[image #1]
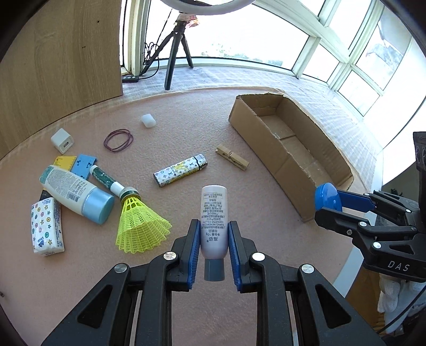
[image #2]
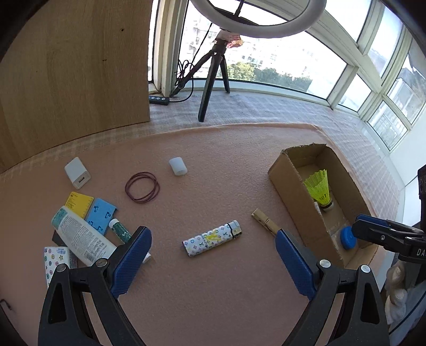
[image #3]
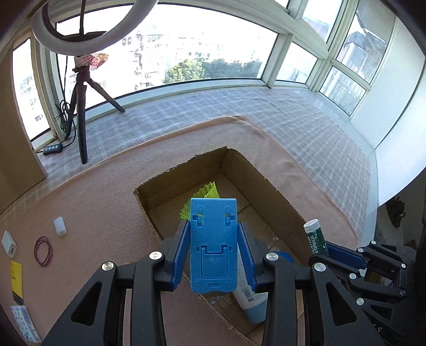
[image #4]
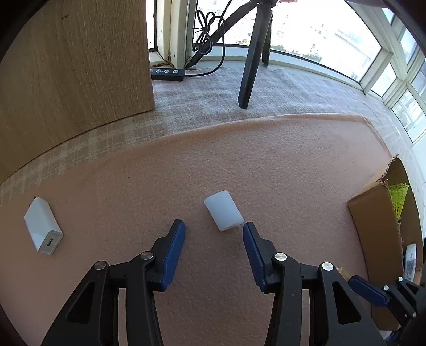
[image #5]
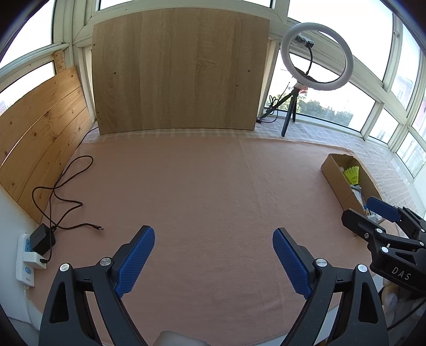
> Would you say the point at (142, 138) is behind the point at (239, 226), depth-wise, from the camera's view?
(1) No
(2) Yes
2
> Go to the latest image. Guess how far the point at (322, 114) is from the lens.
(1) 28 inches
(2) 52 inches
1
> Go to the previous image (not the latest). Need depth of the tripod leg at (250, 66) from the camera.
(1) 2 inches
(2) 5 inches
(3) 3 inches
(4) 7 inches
4
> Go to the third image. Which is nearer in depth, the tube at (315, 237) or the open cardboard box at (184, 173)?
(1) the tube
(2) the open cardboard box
1
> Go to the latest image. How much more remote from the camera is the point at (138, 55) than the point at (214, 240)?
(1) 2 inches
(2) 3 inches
1
